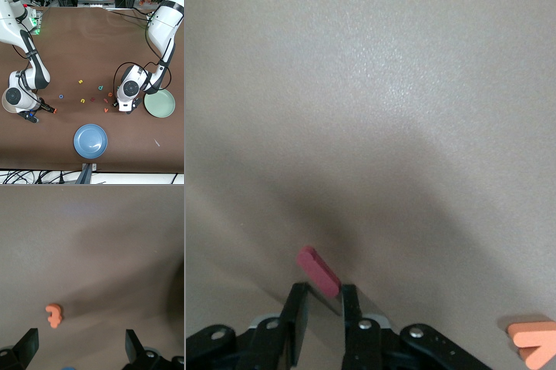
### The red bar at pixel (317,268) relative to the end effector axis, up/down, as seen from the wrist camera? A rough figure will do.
up by 24 mm

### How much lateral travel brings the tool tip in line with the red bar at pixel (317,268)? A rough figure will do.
left by 3 mm

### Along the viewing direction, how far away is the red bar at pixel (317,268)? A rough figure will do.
approximately 149 mm

